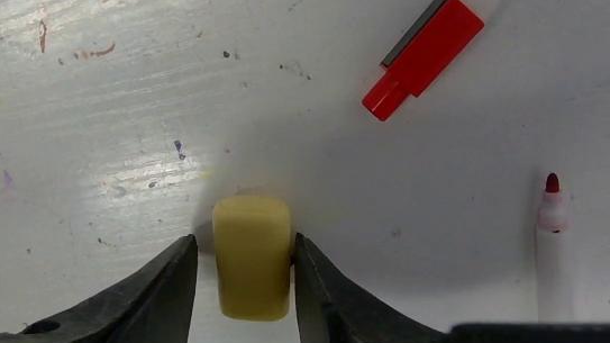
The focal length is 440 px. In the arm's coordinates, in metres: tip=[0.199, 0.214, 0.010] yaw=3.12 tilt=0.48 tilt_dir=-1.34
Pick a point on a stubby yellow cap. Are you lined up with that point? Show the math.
Stubby yellow cap: pixel (252, 259)
Going straight down, the gripper lands at: (243, 249)
Gap right in the image ≈ 0.005 m
Gap up in the image ≈ 0.003 m
Image right, in the arm's axes = (cos(yaw), sin(yaw)) = (cos(3.12), sin(3.12)) = (-1.000, 0.022)
Image up, in the arm's axes = (-sin(yaw), cos(yaw)) = (-0.022, -1.000)
Move = gap right * image right + gap up * image up = 0.005 * (-1.000, 0.022) + 0.003 * (-0.022, -1.000) = (-0.005, -0.003) m
New position = tip + move = (0.199, 0.214) + (-0.005, -0.003) = (0.194, 0.211) m
Distance to move = sqrt((-0.005)^2 + (-0.003)^2) = 0.006 m
Lined up (within 0.02 m)? 0.006 < 0.02, so yes
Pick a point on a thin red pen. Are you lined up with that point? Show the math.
Thin red pen: pixel (552, 247)
Going straight down, the gripper lands at: (243, 249)
Gap right in the image ≈ 0.098 m
Gap up in the image ≈ 0.005 m
Image right, in the arm's axes = (cos(yaw), sin(yaw)) = (cos(3.12), sin(3.12)) = (-1.000, 0.022)
Image up, in the arm's axes = (-sin(yaw), cos(yaw)) = (-0.022, -1.000)
Move = gap right * image right + gap up * image up = 0.098 * (-1.000, 0.022) + 0.005 * (-0.022, -1.000) = (-0.098, -0.003) m
New position = tip + move = (0.199, 0.214) + (-0.098, -0.003) = (0.101, 0.211) m
Distance to move = sqrt((-0.098)^2 + (-0.003)^2) = 0.098 m
Lined up (within 0.02 m)? 0.098 >= 0.02, so no
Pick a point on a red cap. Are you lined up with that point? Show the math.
Red cap: pixel (422, 56)
Going straight down, the gripper lands at: (243, 249)
Gap right in the image ≈ 0.049 m
Gap up in the image ≈ 0.064 m
Image right, in the arm's axes = (cos(yaw), sin(yaw)) = (cos(3.12), sin(3.12)) = (-1.000, 0.022)
Image up, in the arm's axes = (-sin(yaw), cos(yaw)) = (-0.022, -1.000)
Move = gap right * image right + gap up * image up = 0.049 * (-1.000, 0.022) + 0.064 * (-0.022, -1.000) = (-0.050, -0.063) m
New position = tip + move = (0.199, 0.214) + (-0.050, -0.063) = (0.149, 0.151) m
Distance to move = sqrt((-0.050)^2 + (-0.063)^2) = 0.080 m
Lined up (within 0.02 m)? 0.080 >= 0.02, so no
